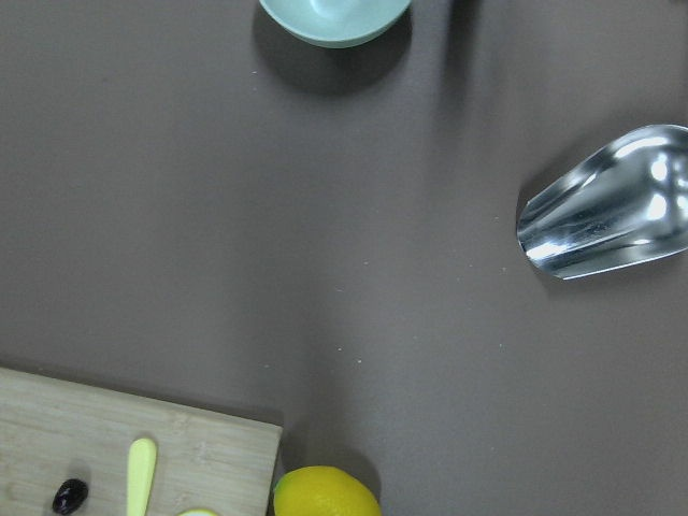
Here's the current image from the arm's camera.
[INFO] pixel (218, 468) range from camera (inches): 16.2
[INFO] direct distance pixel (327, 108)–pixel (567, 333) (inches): 10.9
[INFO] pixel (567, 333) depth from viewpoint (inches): 16.3
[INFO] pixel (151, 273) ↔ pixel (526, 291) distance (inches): 12.6
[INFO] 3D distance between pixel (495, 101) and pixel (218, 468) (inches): 15.1
